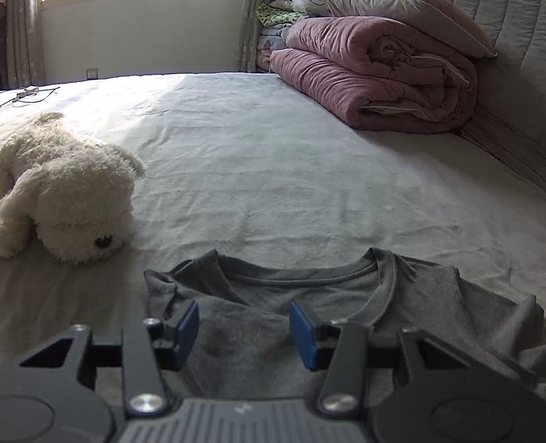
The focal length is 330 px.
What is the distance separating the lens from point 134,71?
200.8cm

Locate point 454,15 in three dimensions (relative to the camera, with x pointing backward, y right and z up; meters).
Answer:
(-0.699, 0.531, 0.582)

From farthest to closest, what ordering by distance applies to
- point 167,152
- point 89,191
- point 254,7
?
point 254,7
point 167,152
point 89,191

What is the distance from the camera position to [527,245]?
0.473 metres

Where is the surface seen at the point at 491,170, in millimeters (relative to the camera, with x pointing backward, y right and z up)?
(-725, 578, 134)

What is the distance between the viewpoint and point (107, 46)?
6.069 ft

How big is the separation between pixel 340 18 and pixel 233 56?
56.52 inches

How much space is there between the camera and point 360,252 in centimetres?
41.0

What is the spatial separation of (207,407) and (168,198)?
427 mm

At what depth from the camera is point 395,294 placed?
345 millimetres

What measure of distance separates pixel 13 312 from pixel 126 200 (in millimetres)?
177

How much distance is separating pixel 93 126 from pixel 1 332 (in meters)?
0.578

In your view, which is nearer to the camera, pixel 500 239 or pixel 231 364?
pixel 231 364

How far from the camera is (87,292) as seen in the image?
0.962ft

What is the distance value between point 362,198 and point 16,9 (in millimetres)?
2405

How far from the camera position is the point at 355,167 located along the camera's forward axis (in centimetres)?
61.6

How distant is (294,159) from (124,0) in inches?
80.93

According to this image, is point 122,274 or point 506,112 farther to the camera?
point 506,112

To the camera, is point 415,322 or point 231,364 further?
point 415,322

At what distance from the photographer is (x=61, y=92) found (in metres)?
0.954

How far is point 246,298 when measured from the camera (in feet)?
1.055

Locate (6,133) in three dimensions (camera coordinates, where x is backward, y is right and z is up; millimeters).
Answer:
(-628, -681, 237)

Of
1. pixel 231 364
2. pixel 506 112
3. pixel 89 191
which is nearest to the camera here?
pixel 231 364
